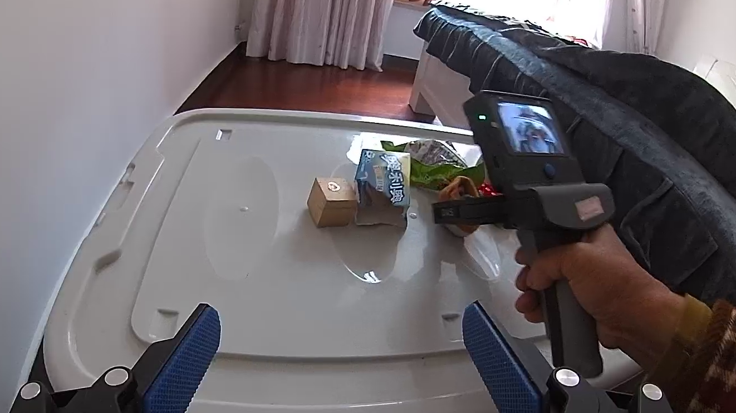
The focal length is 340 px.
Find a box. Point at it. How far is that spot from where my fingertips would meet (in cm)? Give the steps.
Where the fingertips would meet: at (343, 307), depth ≈ 13.1 cm
Box: at (333, 197), depth ≈ 31.7 cm
Ahead = object depth - fingertip depth = 31.7 - 13.1 = 18.6 cm
Right of the fingertips ≈ -1.0 cm
Down from the fingertips ≈ -5.5 cm
Straight-line distance = √(ahead² + right² + down²) = √(18.6² + (-1.0)² + (-5.5)²) = 19.4 cm
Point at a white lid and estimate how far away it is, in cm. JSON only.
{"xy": [339, 360], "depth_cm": 22.5}
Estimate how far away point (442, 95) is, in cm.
120.4
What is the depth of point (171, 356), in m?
0.08
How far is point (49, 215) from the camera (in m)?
0.44
